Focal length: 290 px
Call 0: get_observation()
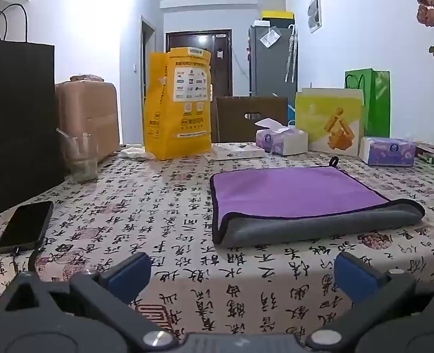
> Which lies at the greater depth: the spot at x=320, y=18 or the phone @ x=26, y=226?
The spot at x=320, y=18
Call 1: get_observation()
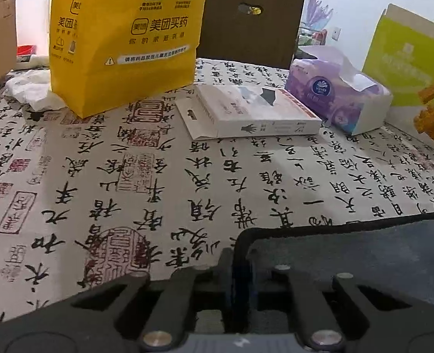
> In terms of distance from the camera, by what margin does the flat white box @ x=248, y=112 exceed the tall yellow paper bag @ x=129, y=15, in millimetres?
63 mm
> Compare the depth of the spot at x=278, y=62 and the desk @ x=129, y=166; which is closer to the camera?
The desk @ x=129, y=166
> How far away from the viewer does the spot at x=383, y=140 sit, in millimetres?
363 mm
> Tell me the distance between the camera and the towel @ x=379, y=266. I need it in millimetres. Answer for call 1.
175 mm
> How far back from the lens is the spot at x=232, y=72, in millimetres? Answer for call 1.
470 mm
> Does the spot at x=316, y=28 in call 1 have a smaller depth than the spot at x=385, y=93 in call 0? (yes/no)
No
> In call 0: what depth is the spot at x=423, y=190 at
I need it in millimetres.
459 mm
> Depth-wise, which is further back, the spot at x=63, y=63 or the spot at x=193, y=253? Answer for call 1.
The spot at x=63, y=63
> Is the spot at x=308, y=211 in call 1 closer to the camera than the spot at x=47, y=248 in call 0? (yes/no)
Yes
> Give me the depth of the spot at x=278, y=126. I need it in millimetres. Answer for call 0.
812 mm
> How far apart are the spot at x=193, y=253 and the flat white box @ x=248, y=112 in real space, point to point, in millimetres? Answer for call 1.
174 mm
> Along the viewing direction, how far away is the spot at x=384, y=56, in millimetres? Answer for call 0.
1245 mm
